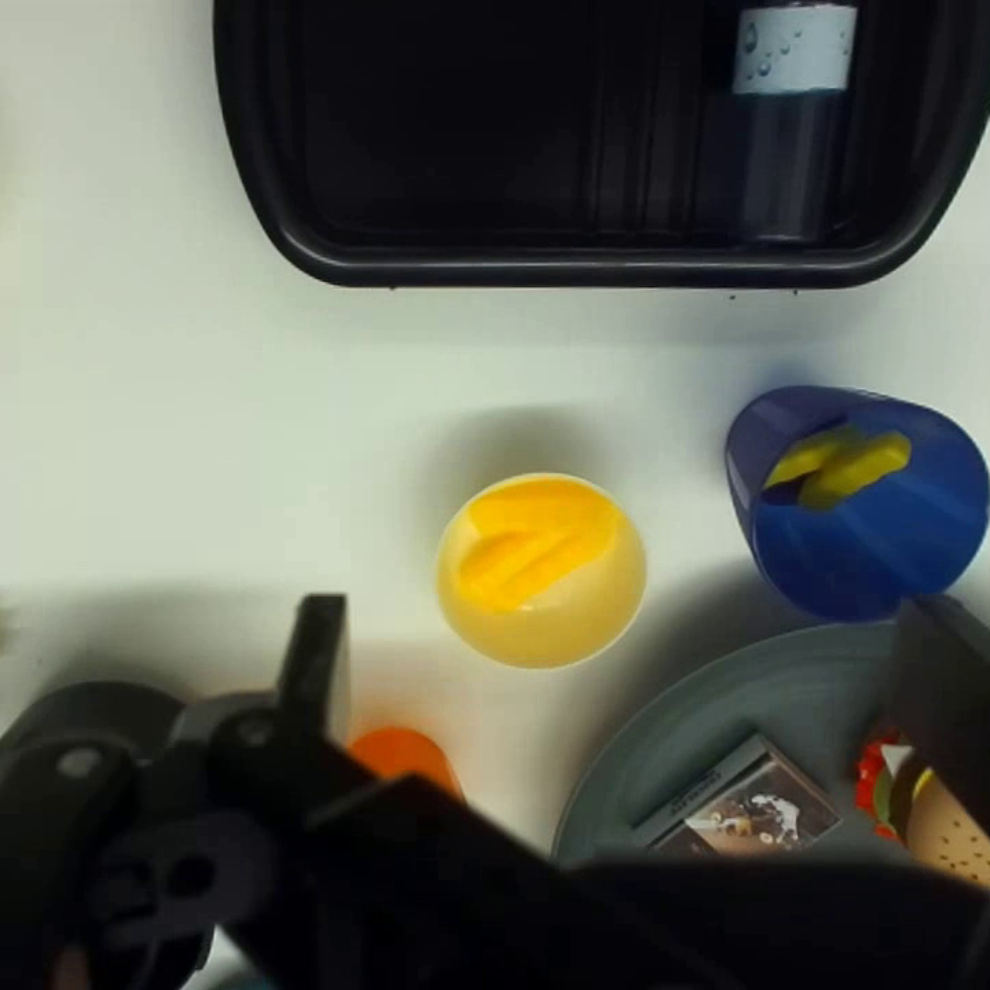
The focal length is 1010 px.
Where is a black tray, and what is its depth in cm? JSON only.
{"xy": [472, 261], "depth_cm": 35.5}
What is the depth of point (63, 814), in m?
0.10
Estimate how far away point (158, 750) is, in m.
0.39
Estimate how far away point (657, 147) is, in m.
0.36
